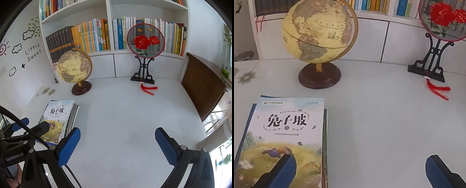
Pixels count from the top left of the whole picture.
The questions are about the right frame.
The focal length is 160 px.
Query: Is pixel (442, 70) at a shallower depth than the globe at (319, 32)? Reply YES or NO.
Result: NO
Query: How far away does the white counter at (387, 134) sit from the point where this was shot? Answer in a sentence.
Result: The white counter at (387, 134) sits 0.375 m from the camera.
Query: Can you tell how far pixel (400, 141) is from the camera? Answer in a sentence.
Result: The depth at pixel (400, 141) is 0.363 m.
